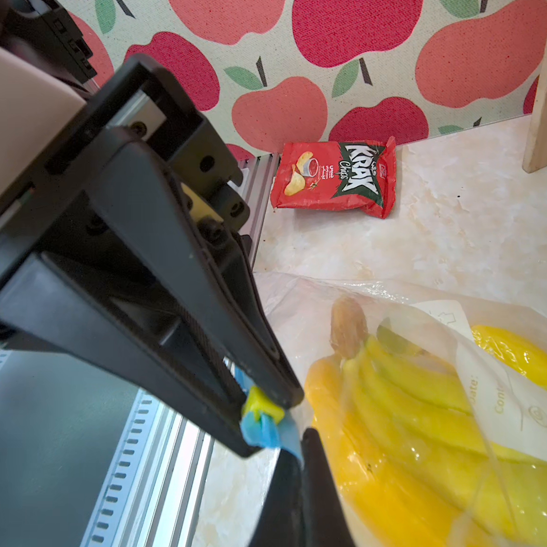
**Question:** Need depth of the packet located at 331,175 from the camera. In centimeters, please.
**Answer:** 50.3

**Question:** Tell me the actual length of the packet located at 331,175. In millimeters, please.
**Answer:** 190

